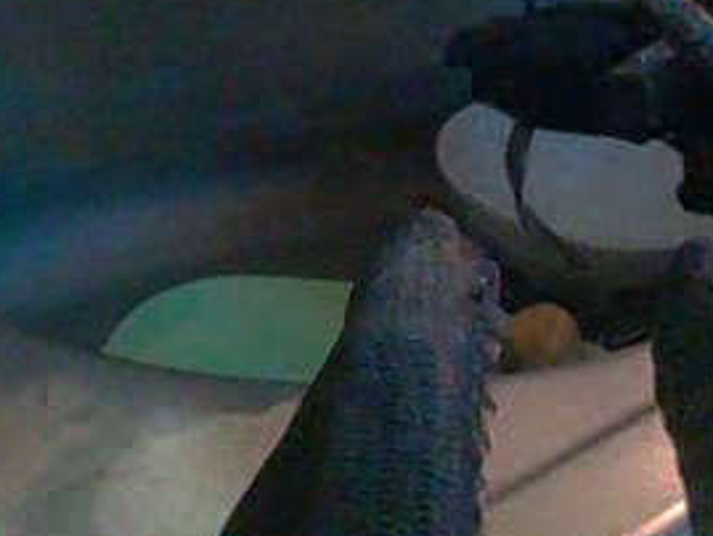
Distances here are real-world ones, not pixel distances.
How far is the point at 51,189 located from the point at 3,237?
0.033 m

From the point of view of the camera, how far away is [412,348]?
8.1 centimetres

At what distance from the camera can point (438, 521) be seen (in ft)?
0.222

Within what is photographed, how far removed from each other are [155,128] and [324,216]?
100 mm

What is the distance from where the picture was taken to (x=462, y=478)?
0.072 meters

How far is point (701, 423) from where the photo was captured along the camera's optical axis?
0.272ft

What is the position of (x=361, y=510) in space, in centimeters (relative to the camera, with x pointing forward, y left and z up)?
(6.7, 0.0, -1.5)

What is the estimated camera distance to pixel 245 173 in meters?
0.568

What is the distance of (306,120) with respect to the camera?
581 mm

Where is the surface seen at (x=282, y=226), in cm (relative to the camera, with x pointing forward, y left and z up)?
(56.2, 3.8, 2.1)

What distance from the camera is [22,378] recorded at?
0.585 feet

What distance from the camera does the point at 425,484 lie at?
69 mm

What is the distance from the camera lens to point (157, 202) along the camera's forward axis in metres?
0.540

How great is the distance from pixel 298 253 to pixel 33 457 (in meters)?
0.391

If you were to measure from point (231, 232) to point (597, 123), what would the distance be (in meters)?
0.315

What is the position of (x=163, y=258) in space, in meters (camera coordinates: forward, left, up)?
(0.524, 0.092, 0.004)
